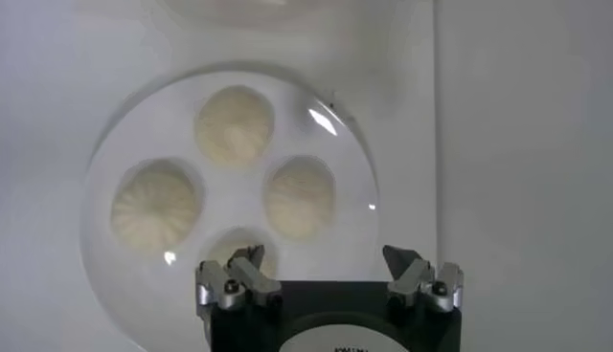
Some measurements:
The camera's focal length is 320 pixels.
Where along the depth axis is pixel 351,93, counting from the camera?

0.401 meters

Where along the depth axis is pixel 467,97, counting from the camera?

0.387 meters

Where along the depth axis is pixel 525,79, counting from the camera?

0.316 meters

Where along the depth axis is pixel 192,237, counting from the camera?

0.347 meters

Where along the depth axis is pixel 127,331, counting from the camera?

0.326 meters

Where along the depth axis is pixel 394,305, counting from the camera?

0.150 meters

